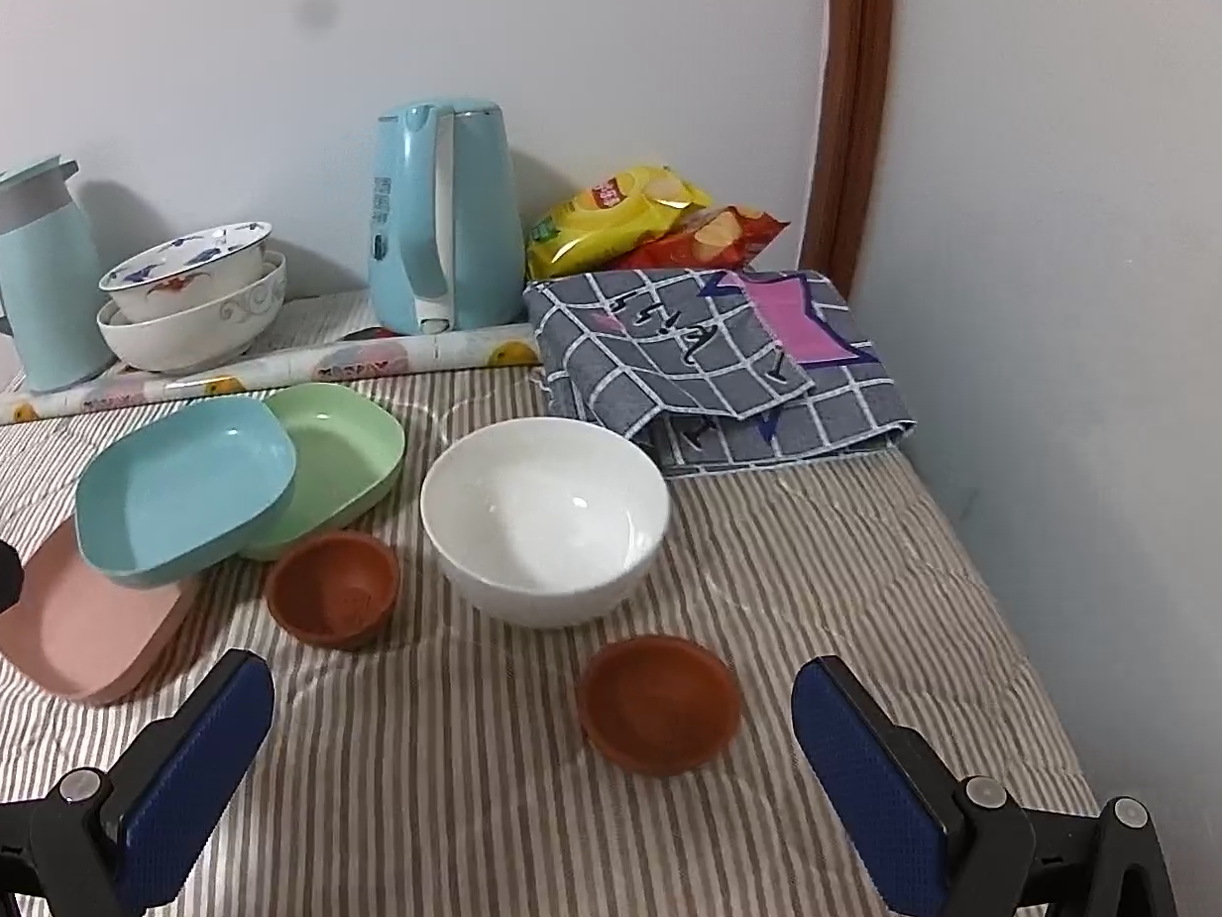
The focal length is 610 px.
Would the part of the pink plate at (83, 636) survive a crop that discards the left half of the image?
No
If only the left half of the picture were kept, would the part of the green plate at (348, 439) be cropped out?
No
